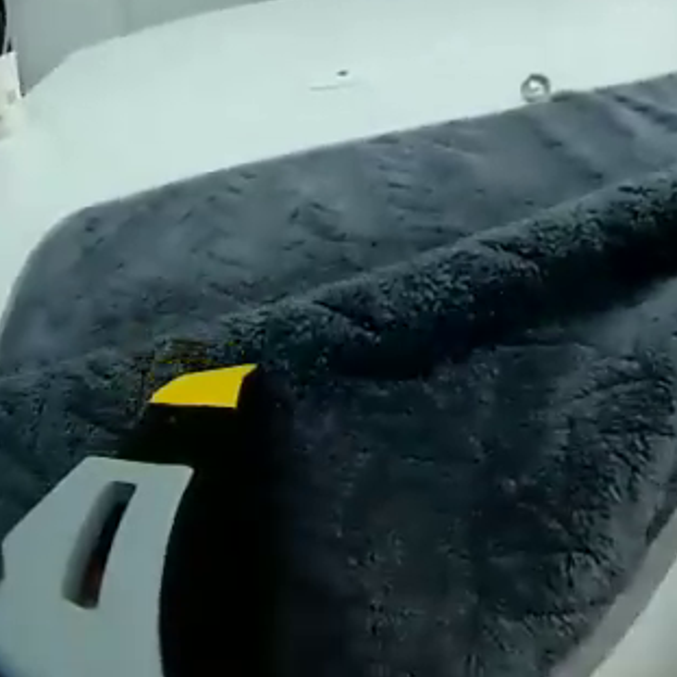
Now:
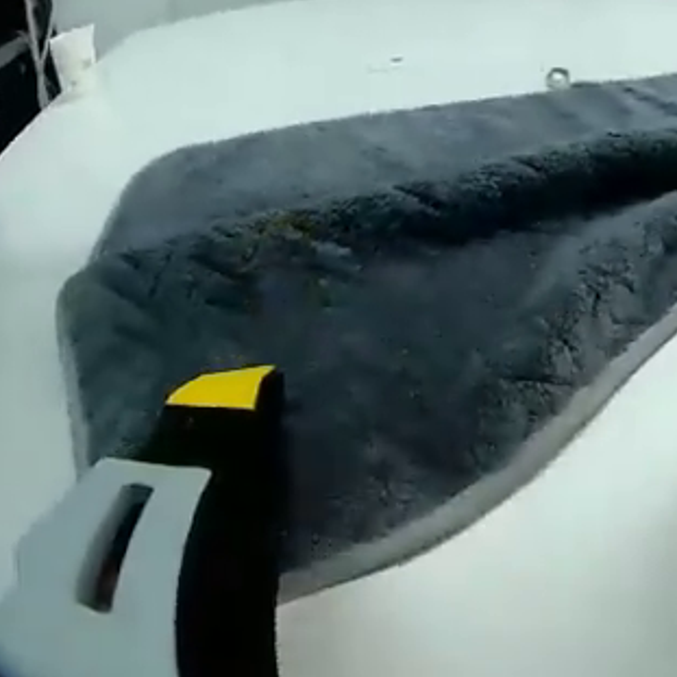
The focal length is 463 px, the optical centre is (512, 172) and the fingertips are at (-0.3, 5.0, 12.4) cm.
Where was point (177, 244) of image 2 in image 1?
[49, 389]
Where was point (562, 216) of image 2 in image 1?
[566, 318]
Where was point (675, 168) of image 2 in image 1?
out of view
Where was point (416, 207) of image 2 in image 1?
[349, 332]
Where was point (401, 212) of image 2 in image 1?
[328, 339]
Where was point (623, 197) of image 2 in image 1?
[650, 277]
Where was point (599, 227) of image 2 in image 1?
[624, 328]
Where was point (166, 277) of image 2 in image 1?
[42, 431]
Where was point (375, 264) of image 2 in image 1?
[301, 418]
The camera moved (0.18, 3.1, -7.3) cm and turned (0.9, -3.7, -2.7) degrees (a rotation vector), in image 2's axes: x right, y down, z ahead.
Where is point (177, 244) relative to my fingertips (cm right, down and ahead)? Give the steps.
Same point in image 1: (49, 389)
Lens distortion: too large to triangulate
Depth by eye ≈ 16.2 cm
Right of the camera ≈ -14.7 cm
Down from the camera ≈ 3.2 cm
From the fingertips = (right, down, depth) − fingertips = (-14.7, 3.2, 16.2) − (-0.3, 5.0, 12.4) = (-14.4, -1.8, 3.8) cm
If I closed now, would that point be between the fingertips? no
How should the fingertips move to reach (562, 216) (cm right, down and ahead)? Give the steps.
Same point in image 1: (566, 318)
Lens distortion: small
Without the rotation = (566, 318) rotated by (-0.9, 3.7, 2.7) degrees = (590, 331)
Disparity in y = 331 − 216 = 115 px
Pixels from centre = 331 − 172 = 159 px
Depth = (focal length × move down − pixels from centre × move ahead) / disparity = (463 × 3.1 − 159 × (-7.3)) / 115 = (1435.3 − (-1160.7)) / 115 = 2596 / 115 = 22.6 cm
Right of the camera = (x − centre x) × depth / focal length = (562 − 512) × 22.6 / 463 = 2.4 cm
Down from the camera = (y − centre y) × depth / focal length = (216 − 172) × 22.6 / 463 = 2.1 cm
From the fingertips = (right, down, depth) − fingertips = (2.4, 2.1, 22.6) − (-0.3, 5.0, 12.4) = (2.7, -2.9, 10.2) cm
If I closed now, would that point be between the fingertips? no
